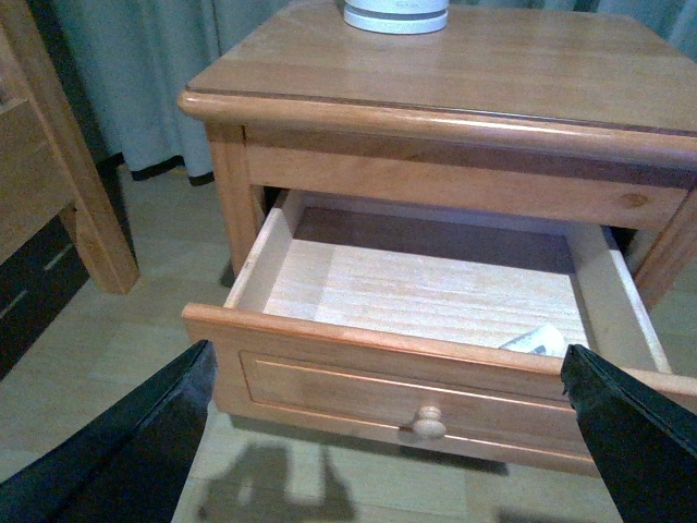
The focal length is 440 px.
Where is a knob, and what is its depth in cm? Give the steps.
Pixel: (429, 427)
Edges: (429, 406), (429, 438)
Span in the image = 438 - 406 = 32 px
Physical span ≈ 2.3 cm
Distance from the camera = focal length × physical span / span in the image = 440 × 2.3 / 32 = 31.6 cm
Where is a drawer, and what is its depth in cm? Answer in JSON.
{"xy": [366, 316], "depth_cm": 46.7}
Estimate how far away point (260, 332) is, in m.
0.31
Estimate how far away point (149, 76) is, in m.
1.02
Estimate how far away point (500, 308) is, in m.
0.48
